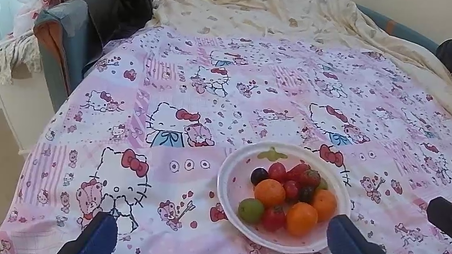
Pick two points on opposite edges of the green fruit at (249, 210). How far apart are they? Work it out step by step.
True size ≈ 3.4 cm
Edge pixels: (238, 204), (262, 217)
Size in the image = √((262 − 238)² + (217 − 204)²) = 27 px
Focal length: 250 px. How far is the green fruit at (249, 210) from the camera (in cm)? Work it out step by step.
Depth = focal length × true size / size in the image = 250 × 3.4 / 27 = 31.5 cm
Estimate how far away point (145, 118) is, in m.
0.414
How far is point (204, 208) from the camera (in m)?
0.315
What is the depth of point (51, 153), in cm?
30.9
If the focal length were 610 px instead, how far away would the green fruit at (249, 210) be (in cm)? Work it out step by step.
Depth = focal length × true size / size in the image = 610 × 3.4 / 27 = 76.8 cm
